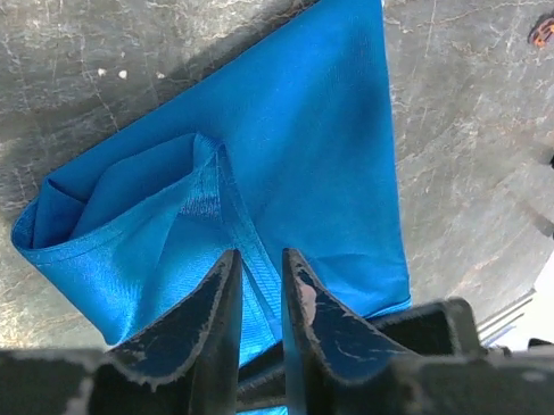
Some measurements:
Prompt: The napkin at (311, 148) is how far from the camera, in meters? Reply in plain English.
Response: In this image, the depth of the napkin at (311, 148) is roughly 0.227 meters.

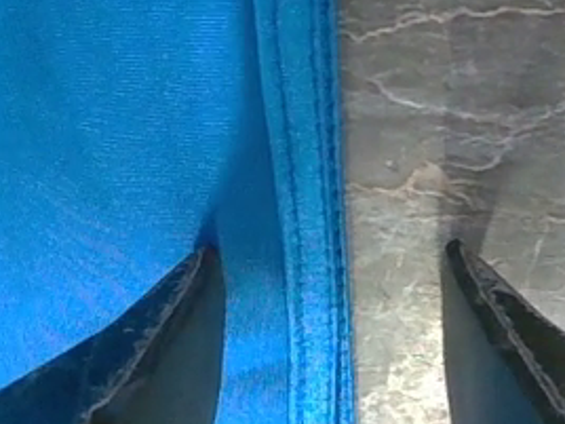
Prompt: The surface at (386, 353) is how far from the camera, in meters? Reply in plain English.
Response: In this image, the depth of the surface at (386, 353) is roughly 0.164 meters.

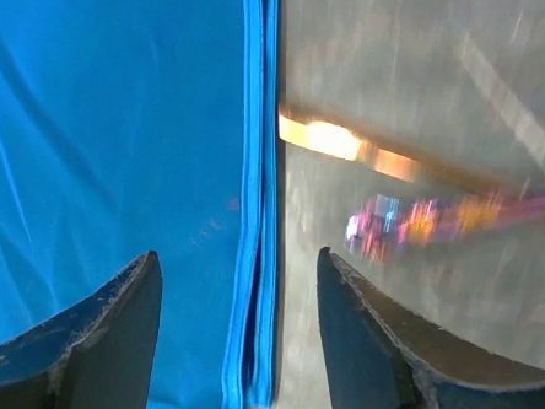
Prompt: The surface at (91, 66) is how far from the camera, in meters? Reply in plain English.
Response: In this image, the depth of the surface at (91, 66) is roughly 0.239 meters.

